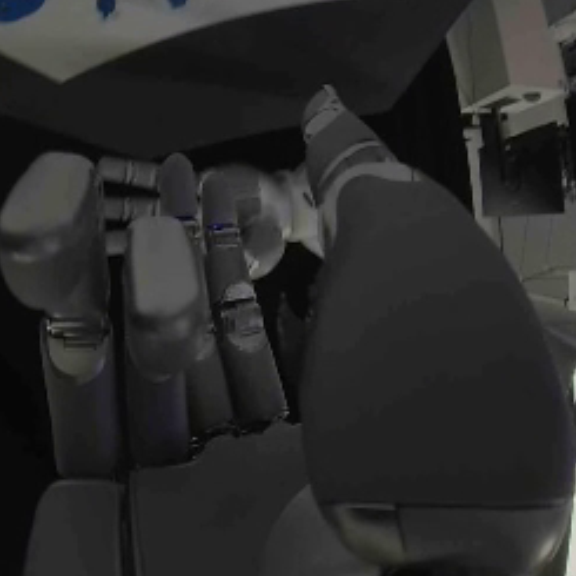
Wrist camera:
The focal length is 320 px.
Distance of the point at [511, 69] from the lens?
A) 199.0 centimetres
B) 99.9 centimetres
=> B) 99.9 centimetres
If I'm looking through this camera, how far away is the point at [191, 81]?
A) 21.9 centimetres
B) 59.9 centimetres
C) 36.2 centimetres
D) 98.9 centimetres
=> C) 36.2 centimetres
Determine whether the point at [511, 189] is located at a distance greater than 300 centimetres from the camera.
A) Yes
B) No
=> B) No
